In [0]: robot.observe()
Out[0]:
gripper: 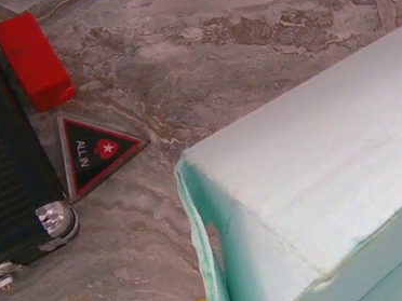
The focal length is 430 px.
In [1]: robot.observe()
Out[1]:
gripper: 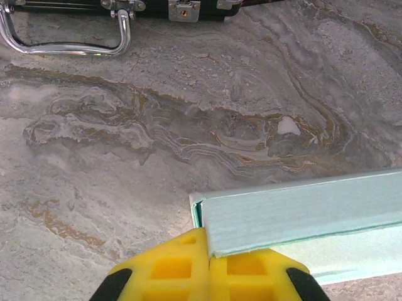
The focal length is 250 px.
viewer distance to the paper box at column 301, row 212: 89 millimeters
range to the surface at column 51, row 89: 211 millimeters
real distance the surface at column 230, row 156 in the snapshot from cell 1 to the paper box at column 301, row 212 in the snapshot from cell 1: 128 millimeters
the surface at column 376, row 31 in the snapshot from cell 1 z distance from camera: 260 millimeters
